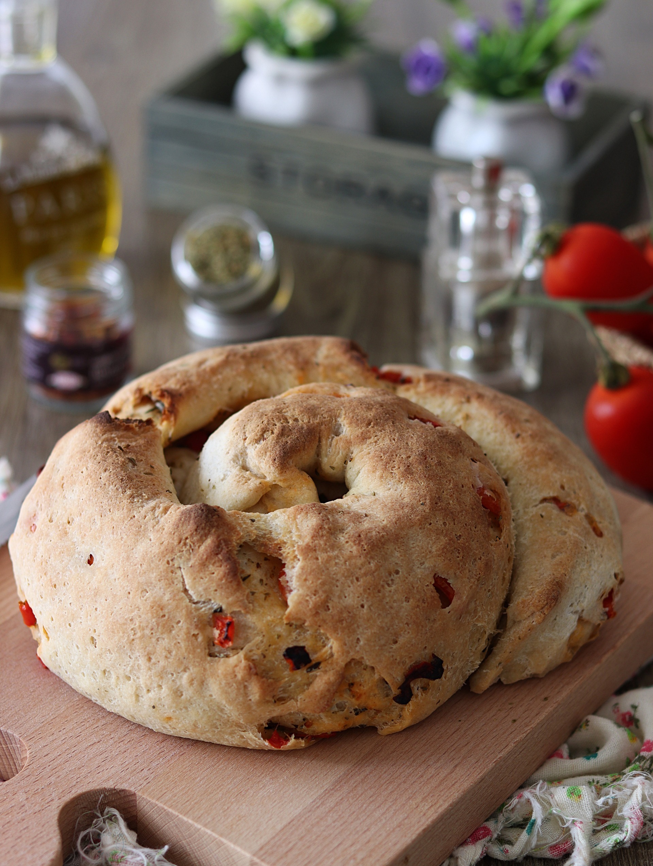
- If you stretched a string from the round bread loaf at (309, 545) straight to the glass jar with dark contents at (76, 331), how long would it be? Tell me briefly.
- About 24.8 cm.
- Could you tell me whether the glass shaker at (475, 271) would fit into a gap 7 cm wide? (Y/N)
- Y
- Do you think the small white vase at (301, 92) or the wooden crate box is bigger in real life? Tell me briefly.
- The wooden crate box wins.
- How long does the glass jar with dark contents at (76, 331) measure from end to end? Tell me briefly.
- Somewhere around 7.7 cm.
- What gripper opening do I need for the glass jar with dark contents at (76, 331)? Tell me briefly.
- About 5.1 cm, judging by the image.
- Give me the longest visible dimension of the glass shaker at (475, 271). Tell me briefly.
- 11.3 cm or so.
- What distance separates the glass shaker at (475, 271) from the camera? Tell me briefly.
- About 76.7 cm.
